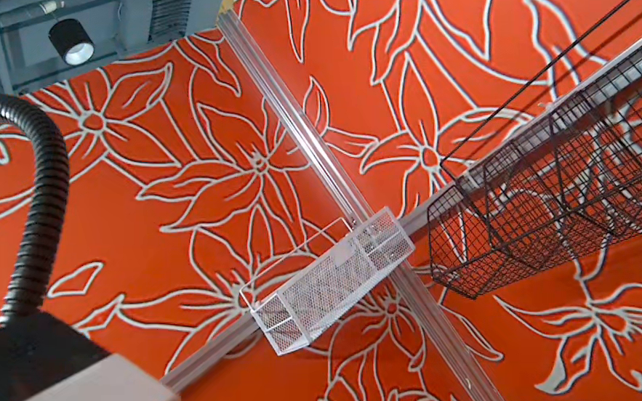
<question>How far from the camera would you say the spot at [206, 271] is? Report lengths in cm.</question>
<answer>82.6 cm.</answer>
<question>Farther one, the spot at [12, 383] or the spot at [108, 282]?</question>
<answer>The spot at [108, 282].</answer>
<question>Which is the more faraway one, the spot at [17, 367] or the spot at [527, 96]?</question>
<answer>The spot at [527, 96].</answer>
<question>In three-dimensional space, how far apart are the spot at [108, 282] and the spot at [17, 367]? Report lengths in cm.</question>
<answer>71.7 cm.</answer>
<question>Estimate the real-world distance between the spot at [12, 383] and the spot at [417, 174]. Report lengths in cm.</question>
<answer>75.8 cm.</answer>
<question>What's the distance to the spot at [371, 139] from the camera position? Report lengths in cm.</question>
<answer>87.4 cm.</answer>
